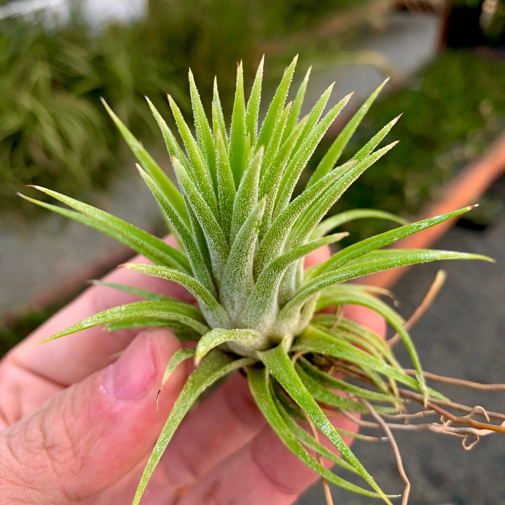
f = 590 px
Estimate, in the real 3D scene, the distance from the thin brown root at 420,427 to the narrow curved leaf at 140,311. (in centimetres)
approx. 5.7 cm
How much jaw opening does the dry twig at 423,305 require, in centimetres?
approx. 0.2 cm
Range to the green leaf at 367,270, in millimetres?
approx. 95 mm
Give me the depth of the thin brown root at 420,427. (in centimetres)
approx. 11.1 cm
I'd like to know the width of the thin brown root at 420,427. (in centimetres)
approx. 0.1 cm
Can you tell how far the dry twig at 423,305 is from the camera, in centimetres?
approx. 13.2 cm
